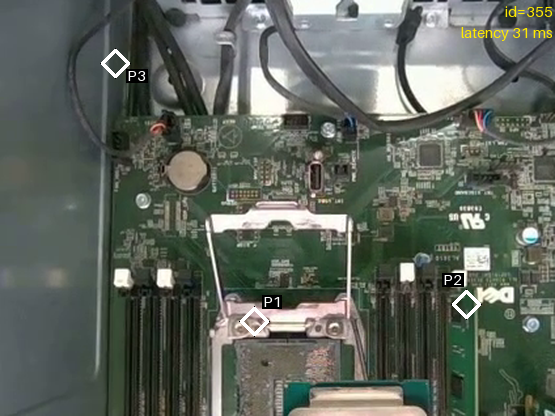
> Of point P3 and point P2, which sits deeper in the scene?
Point P3
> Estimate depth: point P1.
9.9 inches
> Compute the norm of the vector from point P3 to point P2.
8.5 inches
